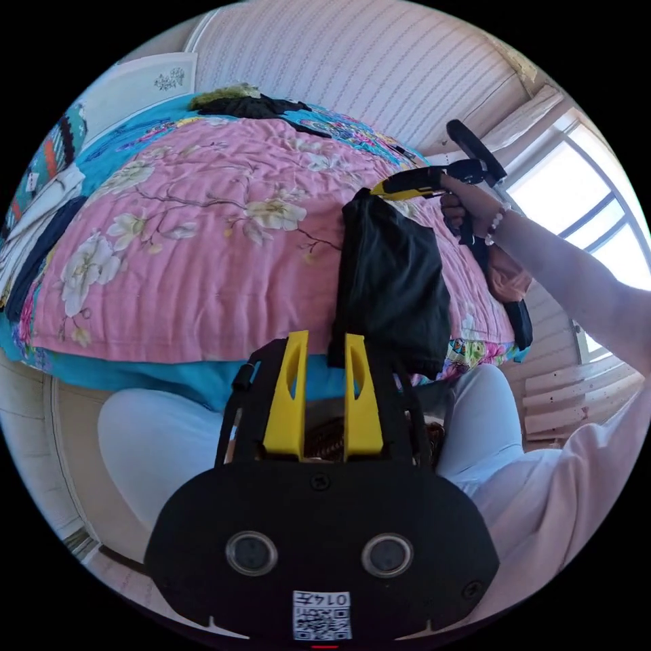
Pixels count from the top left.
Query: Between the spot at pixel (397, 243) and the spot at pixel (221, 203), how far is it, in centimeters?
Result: 28.8 cm
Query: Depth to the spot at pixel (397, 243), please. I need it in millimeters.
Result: 285 mm
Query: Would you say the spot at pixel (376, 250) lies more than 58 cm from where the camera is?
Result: No
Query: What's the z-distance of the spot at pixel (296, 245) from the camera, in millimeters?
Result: 253 mm
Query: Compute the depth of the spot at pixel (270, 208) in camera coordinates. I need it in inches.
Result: 10.1 in
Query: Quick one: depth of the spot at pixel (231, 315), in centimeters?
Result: 19.4 cm
